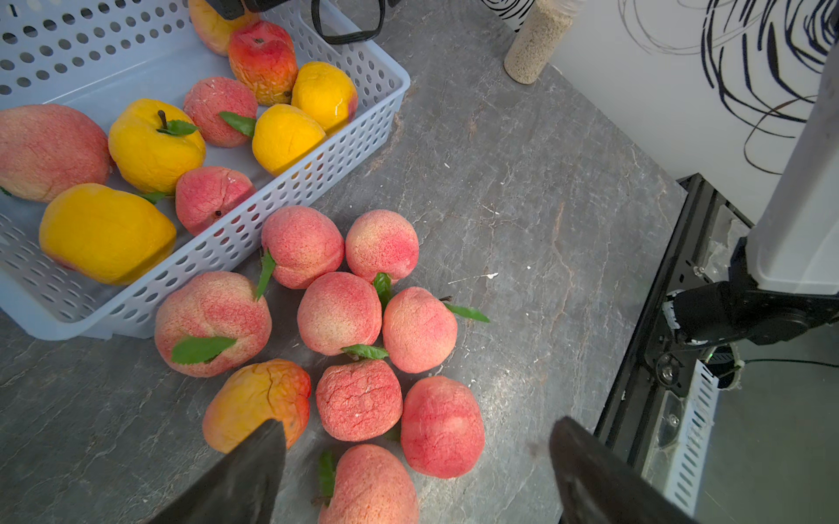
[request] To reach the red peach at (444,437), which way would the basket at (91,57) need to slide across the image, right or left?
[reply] right
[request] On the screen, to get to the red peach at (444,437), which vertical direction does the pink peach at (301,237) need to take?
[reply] down
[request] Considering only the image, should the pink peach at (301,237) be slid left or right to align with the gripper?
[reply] right
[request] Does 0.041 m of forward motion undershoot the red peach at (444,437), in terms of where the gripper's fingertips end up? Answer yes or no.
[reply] yes
